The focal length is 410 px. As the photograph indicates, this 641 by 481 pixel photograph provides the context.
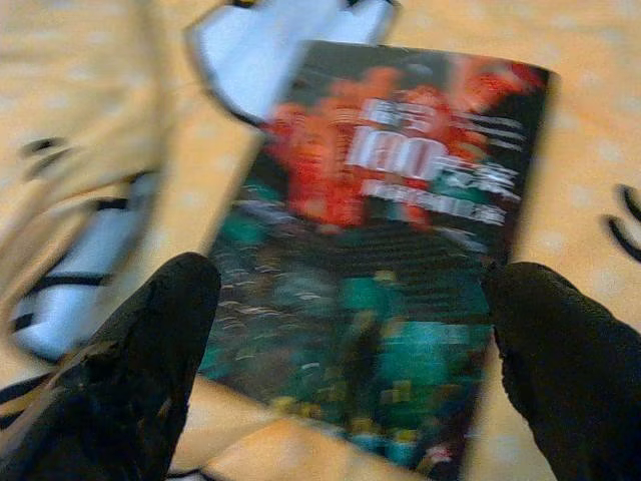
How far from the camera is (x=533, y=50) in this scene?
21.8 cm

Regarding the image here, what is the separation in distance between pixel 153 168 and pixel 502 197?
0.173 m

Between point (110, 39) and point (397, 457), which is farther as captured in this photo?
point (110, 39)

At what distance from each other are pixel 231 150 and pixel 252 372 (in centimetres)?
11.6

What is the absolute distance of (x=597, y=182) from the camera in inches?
7.25

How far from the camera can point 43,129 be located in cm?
20.4

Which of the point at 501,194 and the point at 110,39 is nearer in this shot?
the point at 501,194

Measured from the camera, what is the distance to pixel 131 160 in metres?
0.209

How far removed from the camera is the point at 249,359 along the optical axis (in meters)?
0.180

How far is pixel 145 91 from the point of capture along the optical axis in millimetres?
234

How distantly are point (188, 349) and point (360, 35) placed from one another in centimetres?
22.0

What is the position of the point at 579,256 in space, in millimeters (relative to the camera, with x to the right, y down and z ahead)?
(112, 7, 175)

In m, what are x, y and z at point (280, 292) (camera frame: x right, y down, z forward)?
(-0.016, 0.024, 0.189)

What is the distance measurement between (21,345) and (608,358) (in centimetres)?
19.8

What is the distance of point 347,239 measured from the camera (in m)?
0.192

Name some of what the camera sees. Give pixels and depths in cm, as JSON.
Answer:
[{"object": "book", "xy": [390, 261], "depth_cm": 18.5}]

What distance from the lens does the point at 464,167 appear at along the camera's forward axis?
7.66 inches
